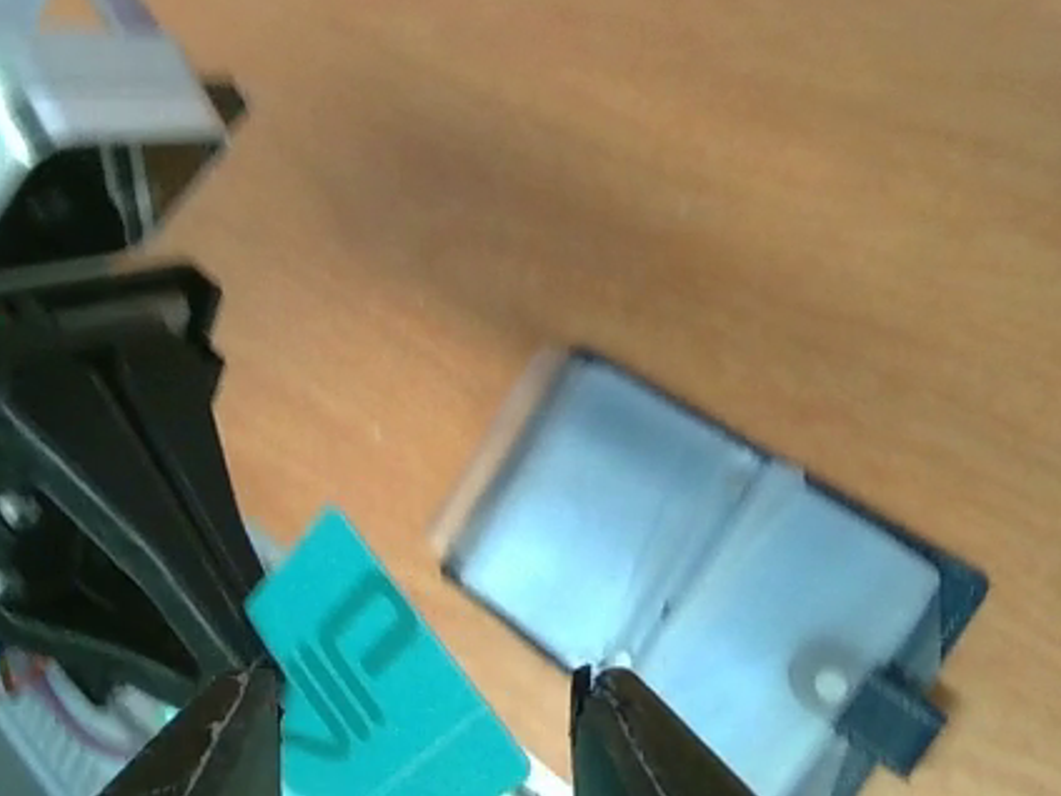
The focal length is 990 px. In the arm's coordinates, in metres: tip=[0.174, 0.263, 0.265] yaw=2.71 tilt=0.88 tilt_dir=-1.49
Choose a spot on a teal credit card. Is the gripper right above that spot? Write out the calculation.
Teal credit card: pixel (394, 749)
Going straight down, the gripper lands at: (841, 675)
Error right in the picture ≈ -0.045 m
Error up in the picture ≈ -0.010 m
Picture right, in the arm's axes = (cos(yaw), sin(yaw)) = (cos(2.71), sin(2.71)) = (-0.908, 0.418)
Picture up, in the arm's axes = (-sin(yaw), cos(yaw)) = (-0.418, -0.908)
Move = error right · picture right + error up · picture up = -0.045 · (-0.908, 0.418) + (-0.010) · (-0.418, -0.908) = (0.045, -0.010) m
New position = tip + move = (0.174, 0.263) + (0.045, -0.010) = (0.219, 0.253) m
Length of the move = √(0.045² + (-0.010)²) = 0.046 m
Lined up (within 0.02 m)? 0.046 ≥ 0.02, so no
